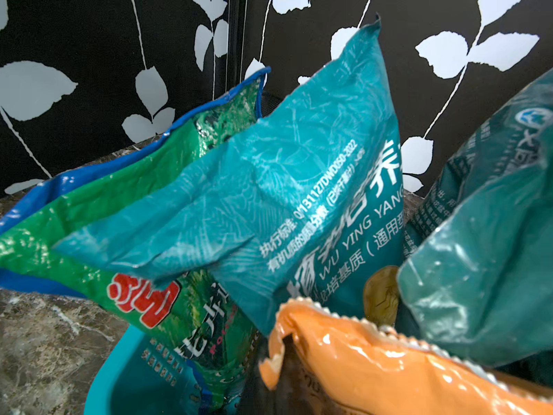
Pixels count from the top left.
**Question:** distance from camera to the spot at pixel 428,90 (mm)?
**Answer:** 487

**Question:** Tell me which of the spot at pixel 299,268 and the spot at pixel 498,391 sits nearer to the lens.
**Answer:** spot at pixel 498,391

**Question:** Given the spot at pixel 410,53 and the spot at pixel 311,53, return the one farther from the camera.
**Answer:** spot at pixel 311,53

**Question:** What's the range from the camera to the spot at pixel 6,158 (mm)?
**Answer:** 350

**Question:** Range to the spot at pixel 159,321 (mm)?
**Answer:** 119

